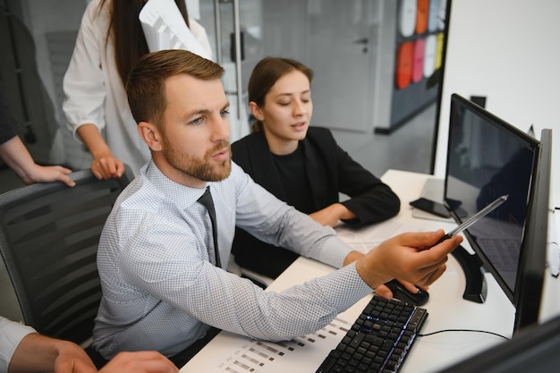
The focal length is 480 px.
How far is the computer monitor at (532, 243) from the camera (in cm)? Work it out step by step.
Opposite edges: (549, 128), (525, 328)
True size ≈ 24.1 cm
Apparent size = √((549 − 525)² + (328 − 128)²) = 201 px
Distance = focal length × true size / apparent size = 480 × 24.1 / 201 = 57.6 cm
